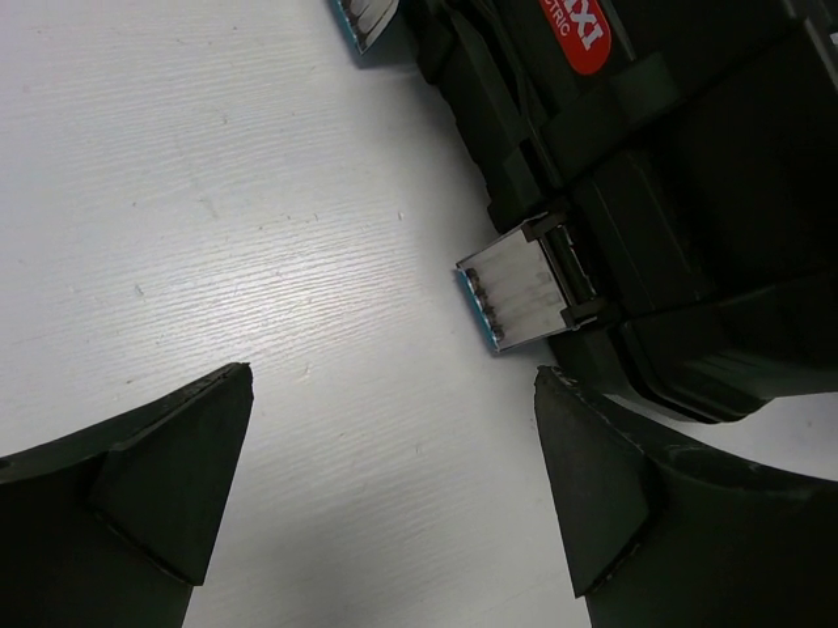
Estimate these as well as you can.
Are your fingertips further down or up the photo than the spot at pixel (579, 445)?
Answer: up
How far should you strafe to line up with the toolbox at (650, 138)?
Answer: right: 107 mm
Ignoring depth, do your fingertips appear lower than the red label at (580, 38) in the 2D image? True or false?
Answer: true
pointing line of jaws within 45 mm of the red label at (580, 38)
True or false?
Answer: false
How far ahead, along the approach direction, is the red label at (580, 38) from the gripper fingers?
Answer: 155 mm
